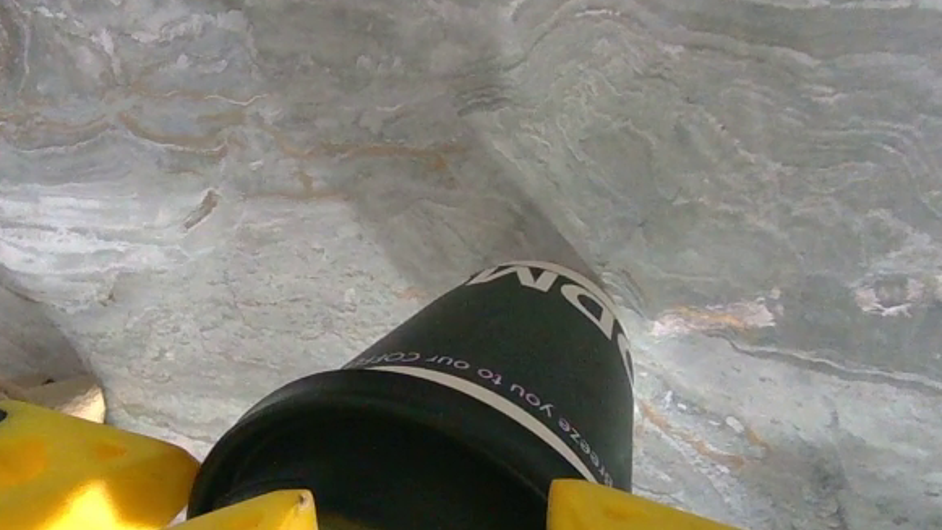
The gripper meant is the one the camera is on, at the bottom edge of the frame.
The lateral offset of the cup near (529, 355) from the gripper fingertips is 2.1cm to the right.
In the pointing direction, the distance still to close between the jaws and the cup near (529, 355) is 4.3cm.
